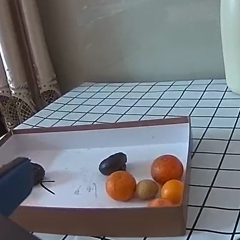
The depth at the surface at (124,175) is 407 millimeters.
Of the two, the surface at (164,77) and the oranges located at (121,186), the one nearest the camera is the oranges located at (121,186).
The surface at (218,91) appears at a camera distance of 664 millimeters.
Along the camera's viewing axis, the surface at (133,182) is 404 millimeters out.
Looking through the camera, the surface at (198,100) is about 650 millimeters away.
